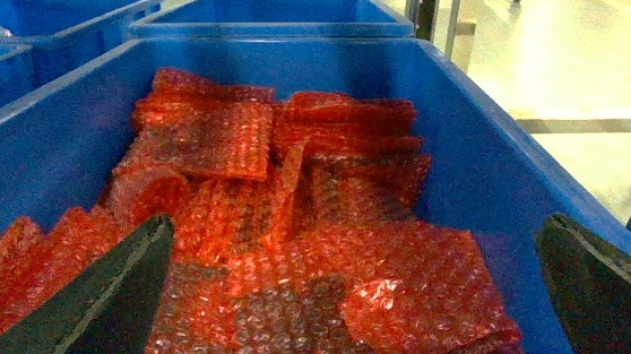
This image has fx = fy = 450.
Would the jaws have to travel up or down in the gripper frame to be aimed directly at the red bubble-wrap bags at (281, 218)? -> down
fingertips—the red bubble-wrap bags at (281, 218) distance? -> roughly 8.9 in
